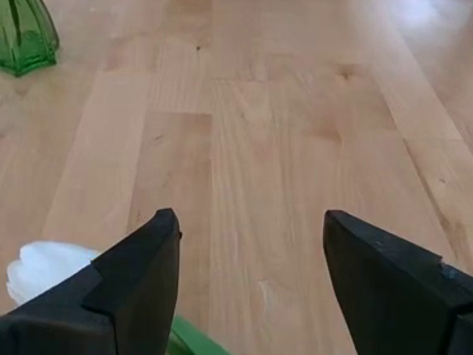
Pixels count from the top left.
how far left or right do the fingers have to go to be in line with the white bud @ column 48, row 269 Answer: Left by 74 mm
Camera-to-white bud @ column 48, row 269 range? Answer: Approximately 159 mm
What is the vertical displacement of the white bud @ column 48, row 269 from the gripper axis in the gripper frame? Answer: Down by 37 mm
